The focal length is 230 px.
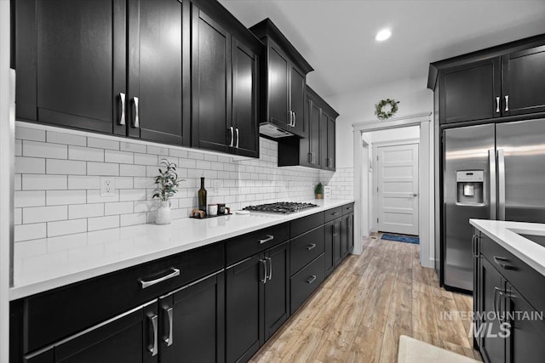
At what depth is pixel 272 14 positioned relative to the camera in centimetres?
217

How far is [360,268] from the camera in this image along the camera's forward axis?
3400mm

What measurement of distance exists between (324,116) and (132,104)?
3026 mm

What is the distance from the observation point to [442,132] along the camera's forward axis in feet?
9.11

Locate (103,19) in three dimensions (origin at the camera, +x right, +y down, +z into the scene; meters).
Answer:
(-0.79, -0.76, 1.09)

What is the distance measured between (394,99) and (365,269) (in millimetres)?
2631

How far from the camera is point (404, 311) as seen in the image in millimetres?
2250

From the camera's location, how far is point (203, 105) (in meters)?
1.61

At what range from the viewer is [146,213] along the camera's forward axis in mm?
1573

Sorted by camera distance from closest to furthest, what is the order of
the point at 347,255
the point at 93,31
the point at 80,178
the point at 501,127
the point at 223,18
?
the point at 93,31 < the point at 80,178 < the point at 223,18 < the point at 501,127 < the point at 347,255

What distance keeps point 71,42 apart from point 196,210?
50.0 inches

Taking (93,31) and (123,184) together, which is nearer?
(93,31)

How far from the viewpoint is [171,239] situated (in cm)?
114

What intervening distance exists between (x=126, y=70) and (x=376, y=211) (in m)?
5.89

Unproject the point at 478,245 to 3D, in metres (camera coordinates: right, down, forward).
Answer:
(1.39, 0.43, 1.58)

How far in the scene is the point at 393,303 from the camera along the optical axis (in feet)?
7.91

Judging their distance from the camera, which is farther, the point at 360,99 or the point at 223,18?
the point at 360,99

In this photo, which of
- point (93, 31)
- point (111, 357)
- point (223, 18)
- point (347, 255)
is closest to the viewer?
point (111, 357)

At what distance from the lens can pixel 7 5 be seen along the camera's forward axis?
0.62m

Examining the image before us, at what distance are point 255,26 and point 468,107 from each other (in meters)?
2.48

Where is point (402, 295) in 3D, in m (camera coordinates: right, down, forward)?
(1.44, 1.26, 2.58)

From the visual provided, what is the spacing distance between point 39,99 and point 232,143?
1.12m

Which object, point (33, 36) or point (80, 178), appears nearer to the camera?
point (33, 36)
